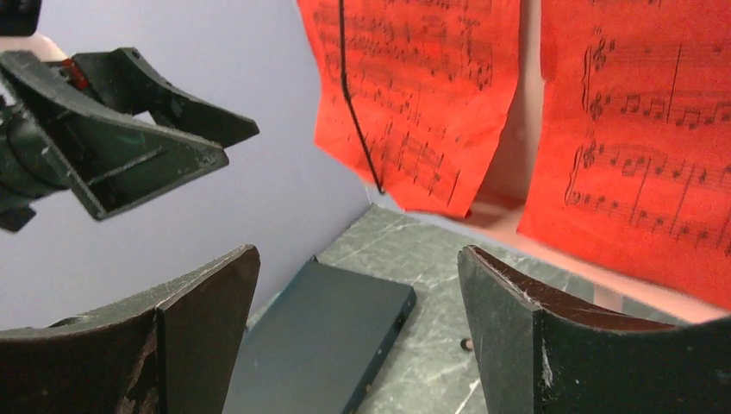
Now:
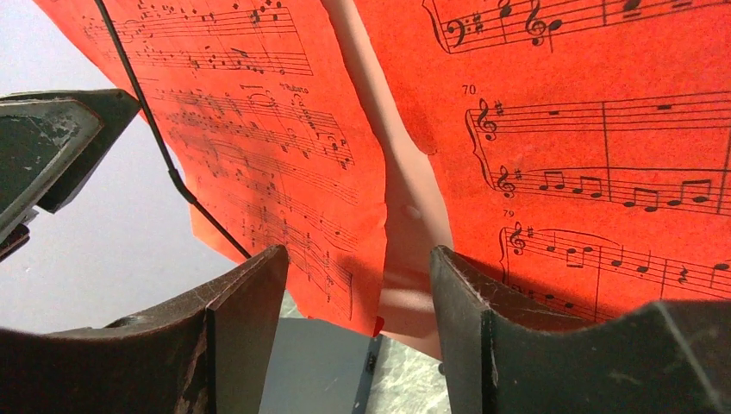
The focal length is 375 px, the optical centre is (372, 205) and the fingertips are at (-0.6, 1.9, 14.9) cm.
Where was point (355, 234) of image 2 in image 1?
[473, 136]
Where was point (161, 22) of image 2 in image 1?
out of view
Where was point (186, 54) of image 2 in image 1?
out of view
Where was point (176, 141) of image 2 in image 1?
[328, 64]
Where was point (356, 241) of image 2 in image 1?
[472, 141]
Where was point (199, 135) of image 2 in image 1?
[356, 59]
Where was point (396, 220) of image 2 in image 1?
[506, 137]
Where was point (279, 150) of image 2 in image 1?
[427, 74]
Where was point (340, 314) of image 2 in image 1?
[438, 203]
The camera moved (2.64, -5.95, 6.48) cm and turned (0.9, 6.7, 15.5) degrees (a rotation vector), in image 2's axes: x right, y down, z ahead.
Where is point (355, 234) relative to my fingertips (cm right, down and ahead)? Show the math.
Match in image 1: (473, 136)
Lens distortion: small
Corrected for the turn = (473, 136) rotated by (-0.9, -6.7, -15.5) degrees = (407, 125)
Parallax in y = 125 - 234 = -109 px
Pixels from centre = 125 - 205 = -80 px
Depth = (focal length · move down - pixels from centre · move ahead) / parallax = (375 · (-5.95) - (-80) · 6.48) / (-109) = (-2231.25 - (-518.4)) / (-109) = -1712.85 / (-109) = 15.7 cm
Right of the camera = (x - centre x) · depth / focal length = (355 - 372) · 15.7 / 375 = -0.7 cm
Down from the camera = (y - centre y) · depth / focal length = (234 - 205) · 15.7 / 375 = 1.2 cm
Offset = (right, down, depth) - fingertips = (-0.7, 1.2, 15.7) - (-0.6, 1.9, 14.9) = (-0.1, -0.7, 0.8) cm
Between the fingers? maybe
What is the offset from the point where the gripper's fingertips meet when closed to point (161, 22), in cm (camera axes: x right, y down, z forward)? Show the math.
Match in image 1: out of view, so can't triangulate
Estimated depth ≈ 15.1 cm
Right of the camera = (x - centre x) · depth / focal length = (161 - 372) · 15.1 / 375 = -8.5 cm
Down from the camera = (y - centre y) · depth / focal length = (22 - 205) · 15.1 / 375 = -7.4 cm
Offset = (right, down, depth) - fingertips = (-8.5, -7.4, 15.1) - (-0.6, 1.9, 14.9) = (-7.9, -9.3, 0.2) cm
Between the fingers? no
